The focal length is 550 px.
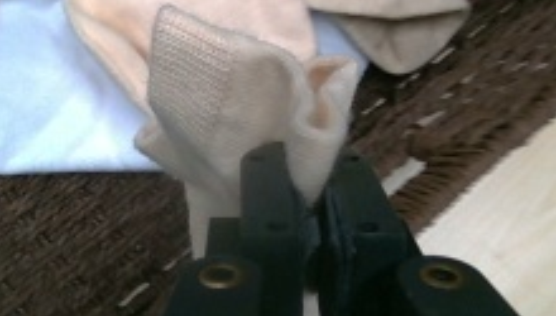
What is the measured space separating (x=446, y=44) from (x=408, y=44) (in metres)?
0.04

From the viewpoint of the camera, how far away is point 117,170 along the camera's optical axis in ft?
0.81

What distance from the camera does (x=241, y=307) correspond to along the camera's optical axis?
0.07 metres

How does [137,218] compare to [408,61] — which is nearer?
[137,218]

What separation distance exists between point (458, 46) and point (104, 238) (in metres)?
0.21

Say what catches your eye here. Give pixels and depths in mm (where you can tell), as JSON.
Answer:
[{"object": "peach cloth", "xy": [231, 89]}, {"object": "blue cloth", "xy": [29, 66], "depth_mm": 223}]

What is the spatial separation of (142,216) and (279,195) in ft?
0.57

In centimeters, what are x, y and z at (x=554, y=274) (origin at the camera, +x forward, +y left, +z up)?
(33.2, -16.3, -6.9)

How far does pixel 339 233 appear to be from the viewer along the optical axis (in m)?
0.09

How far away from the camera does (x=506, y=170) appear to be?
31.9cm

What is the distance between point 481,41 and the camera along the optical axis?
300 mm

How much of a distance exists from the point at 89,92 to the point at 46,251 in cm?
7.4

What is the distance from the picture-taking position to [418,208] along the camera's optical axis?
180 mm

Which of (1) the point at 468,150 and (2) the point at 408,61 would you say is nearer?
(1) the point at 468,150

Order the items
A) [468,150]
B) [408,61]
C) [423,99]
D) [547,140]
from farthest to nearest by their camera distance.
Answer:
[547,140]
[408,61]
[423,99]
[468,150]

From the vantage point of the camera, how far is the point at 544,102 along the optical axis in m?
0.19

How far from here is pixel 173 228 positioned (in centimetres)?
25.5

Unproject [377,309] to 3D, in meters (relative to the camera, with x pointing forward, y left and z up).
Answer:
(0.081, -0.014, -0.022)
